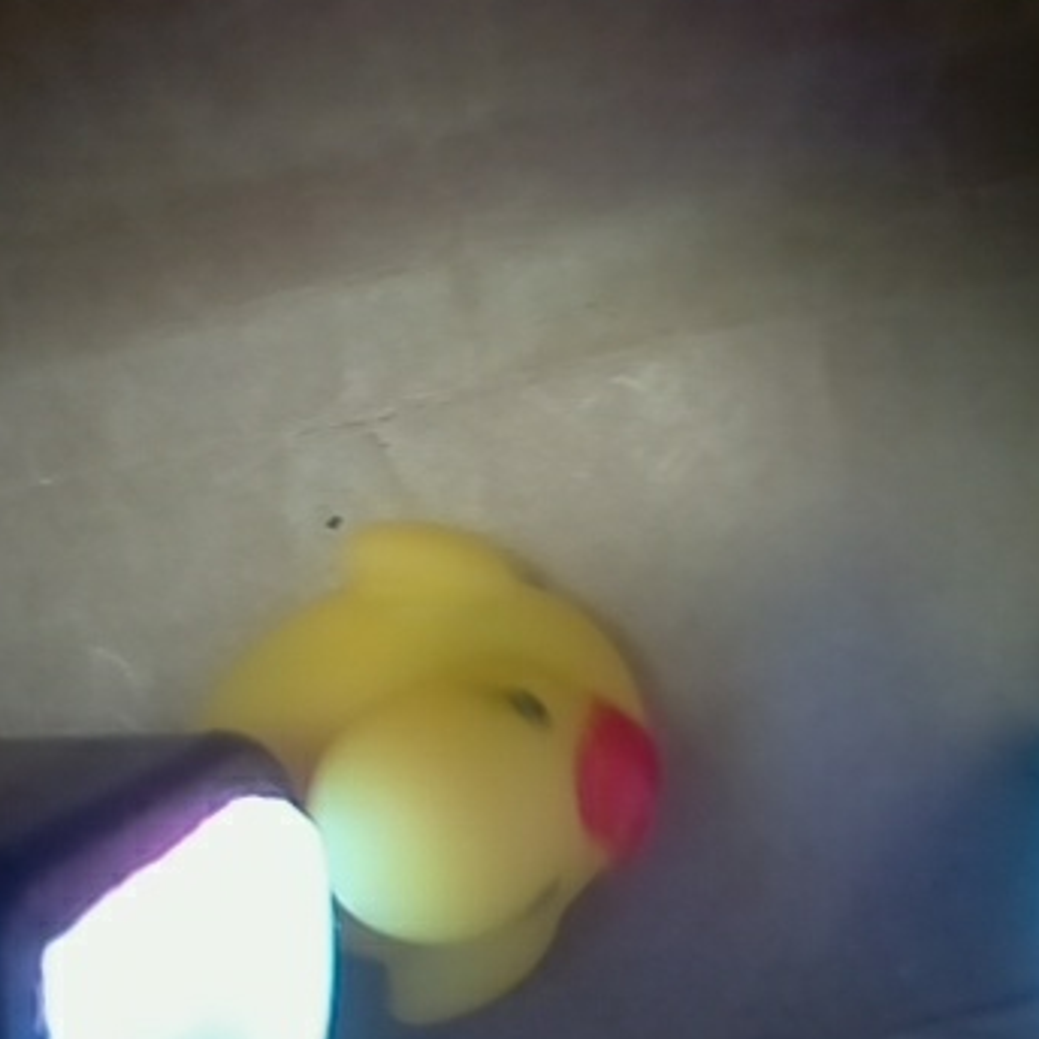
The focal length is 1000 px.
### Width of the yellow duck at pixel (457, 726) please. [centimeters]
~2.7 cm

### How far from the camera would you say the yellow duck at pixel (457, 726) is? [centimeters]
~7.9 cm

